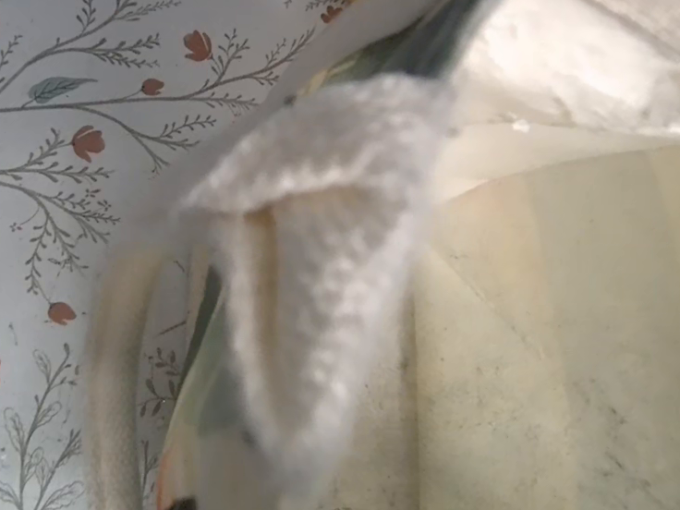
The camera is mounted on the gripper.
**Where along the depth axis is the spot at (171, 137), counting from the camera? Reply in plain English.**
Maybe 0.290 m.

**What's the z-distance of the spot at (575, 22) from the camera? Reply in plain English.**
Looks like 0.101 m.

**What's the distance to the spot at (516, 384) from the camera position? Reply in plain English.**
0.288 m.

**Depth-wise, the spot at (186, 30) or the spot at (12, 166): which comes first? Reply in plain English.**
The spot at (12, 166), it seems.

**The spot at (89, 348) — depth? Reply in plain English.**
0.263 m from the camera.

